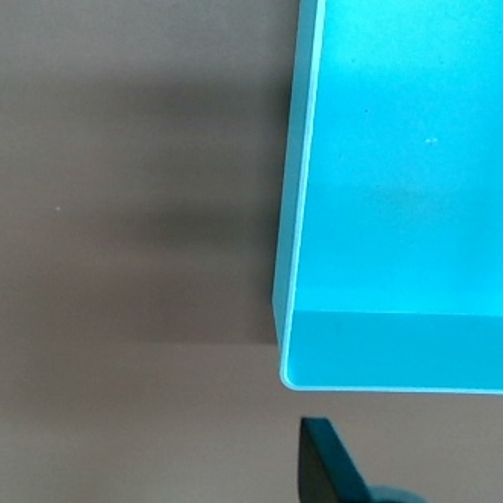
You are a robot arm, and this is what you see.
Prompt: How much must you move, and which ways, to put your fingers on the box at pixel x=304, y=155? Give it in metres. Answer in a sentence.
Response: The TCP reaches the box at pixel x=304, y=155 after a tool-frame translation of 0.095 m right, 0.075 m up and 0.206 m forward.

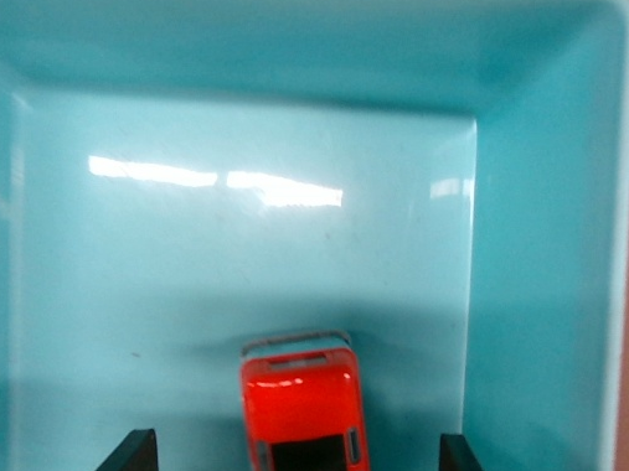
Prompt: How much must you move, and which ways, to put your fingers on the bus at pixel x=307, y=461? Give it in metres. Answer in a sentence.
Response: The TCP reaches the bus at pixel x=307, y=461 after a tool-frame translation of 0.001 m right, 0.015 m down and 0.016 m forward.

